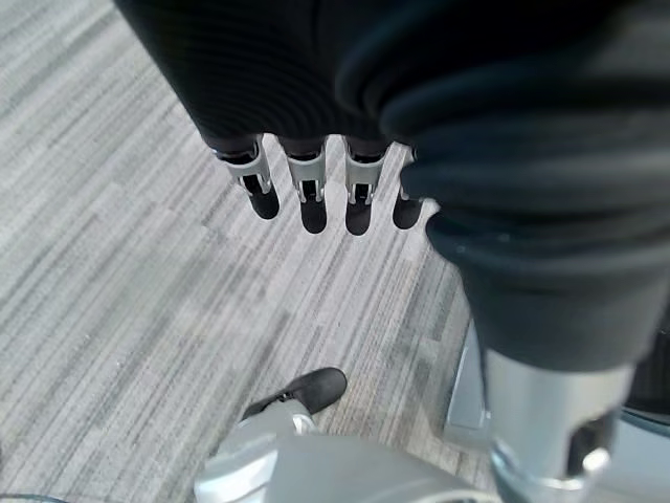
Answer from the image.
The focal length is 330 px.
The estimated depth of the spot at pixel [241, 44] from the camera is 2.4 inches.
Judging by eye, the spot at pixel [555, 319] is 2.6 inches from the camera.
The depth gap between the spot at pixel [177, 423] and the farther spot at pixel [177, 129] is 6.1 inches.
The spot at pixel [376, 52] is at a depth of 2.0 inches.
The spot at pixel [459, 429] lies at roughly 23.3 inches from the camera.
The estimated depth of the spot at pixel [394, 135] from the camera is 2.6 inches.
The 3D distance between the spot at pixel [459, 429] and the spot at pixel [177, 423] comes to 18.8 inches.
